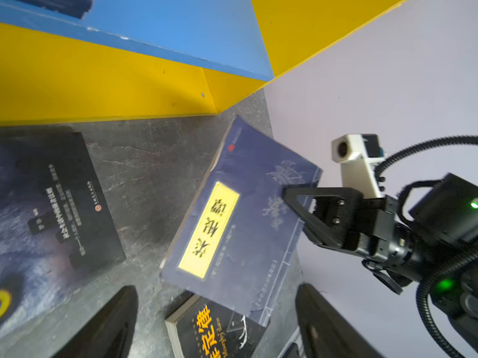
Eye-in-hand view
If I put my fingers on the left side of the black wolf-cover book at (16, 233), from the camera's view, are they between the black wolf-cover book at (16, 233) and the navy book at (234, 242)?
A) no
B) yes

A) no

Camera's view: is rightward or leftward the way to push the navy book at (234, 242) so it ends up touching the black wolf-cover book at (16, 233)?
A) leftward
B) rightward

A) leftward

